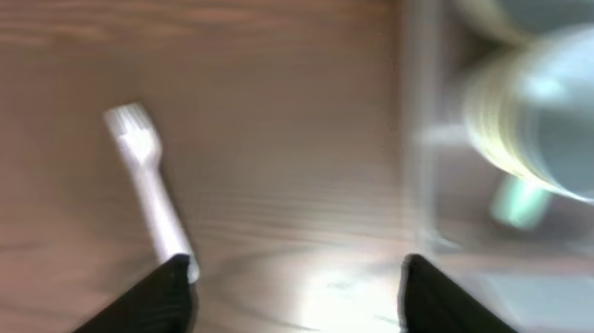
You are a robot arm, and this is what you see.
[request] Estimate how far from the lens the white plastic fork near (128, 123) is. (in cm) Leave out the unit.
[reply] 33.6
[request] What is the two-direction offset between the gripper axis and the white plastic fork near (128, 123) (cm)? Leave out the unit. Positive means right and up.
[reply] (-13.8, -6.5)
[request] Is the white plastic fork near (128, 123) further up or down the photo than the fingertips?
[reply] up
